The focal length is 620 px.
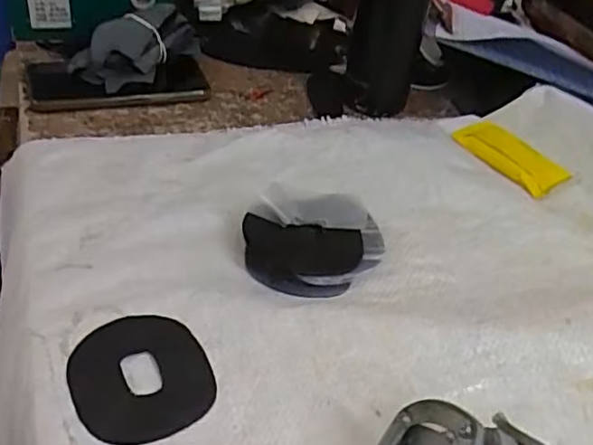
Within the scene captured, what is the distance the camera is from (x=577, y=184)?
0.555m

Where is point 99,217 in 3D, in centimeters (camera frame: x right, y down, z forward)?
(-14.2, -0.4, 44.4)

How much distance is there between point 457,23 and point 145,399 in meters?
0.495

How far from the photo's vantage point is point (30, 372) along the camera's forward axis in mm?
344

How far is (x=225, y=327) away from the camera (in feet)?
1.271

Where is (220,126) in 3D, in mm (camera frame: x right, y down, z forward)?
(-70, -89, 570)

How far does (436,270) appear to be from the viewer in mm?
458

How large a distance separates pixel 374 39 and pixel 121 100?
9.56 inches

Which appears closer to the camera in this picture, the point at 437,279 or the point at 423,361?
the point at 423,361

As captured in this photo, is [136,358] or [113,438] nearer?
[113,438]

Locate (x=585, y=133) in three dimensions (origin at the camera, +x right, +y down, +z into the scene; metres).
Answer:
(0.264, -0.082, 0.589)

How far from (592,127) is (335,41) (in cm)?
29.1

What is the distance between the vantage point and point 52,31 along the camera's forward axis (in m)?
0.643

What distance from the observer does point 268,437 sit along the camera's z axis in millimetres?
335

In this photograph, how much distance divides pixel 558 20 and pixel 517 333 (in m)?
0.486

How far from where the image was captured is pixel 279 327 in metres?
0.392

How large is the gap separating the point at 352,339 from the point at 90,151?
10.42 inches

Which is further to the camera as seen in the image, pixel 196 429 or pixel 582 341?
pixel 582 341

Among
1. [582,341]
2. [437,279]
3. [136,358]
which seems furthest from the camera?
[437,279]

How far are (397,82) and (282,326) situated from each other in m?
0.309

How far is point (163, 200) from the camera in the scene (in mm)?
473

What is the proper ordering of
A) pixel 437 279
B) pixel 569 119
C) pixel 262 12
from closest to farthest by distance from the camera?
pixel 437 279, pixel 569 119, pixel 262 12

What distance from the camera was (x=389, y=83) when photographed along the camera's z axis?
601 mm
